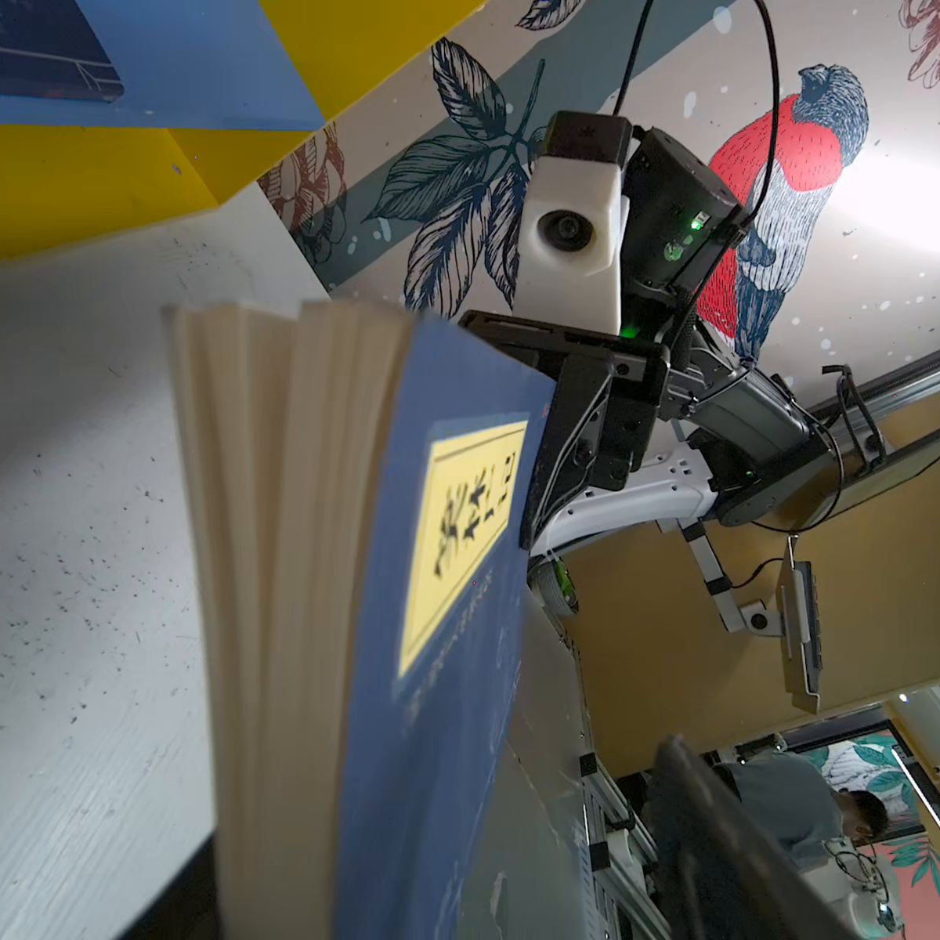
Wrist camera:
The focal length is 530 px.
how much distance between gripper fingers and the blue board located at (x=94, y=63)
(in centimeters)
It measures 26.9cm.

